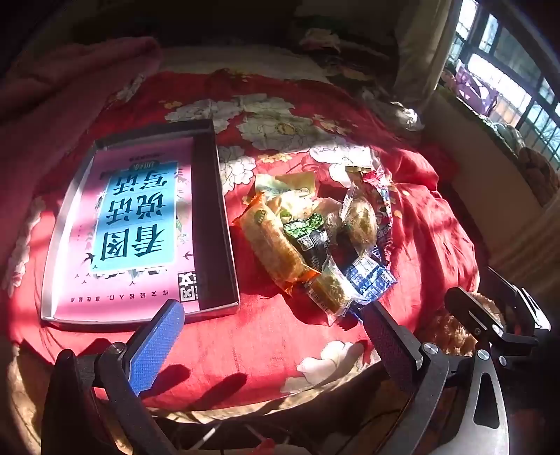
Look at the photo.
Give an estimate of the distance between the point at (419, 305) and the point at (107, 331).
(A) 36.2 cm
(B) 58.4 cm
=> A
How far from the camera would you say the point at (107, 331) is?
(A) 14.9 cm
(B) 28.5 cm
=> A
What depth does the camera see the point at (371, 115) at?
(A) 99.6 cm
(B) 26.7 cm
(C) 192.6 cm
(D) 51.5 cm
=> D
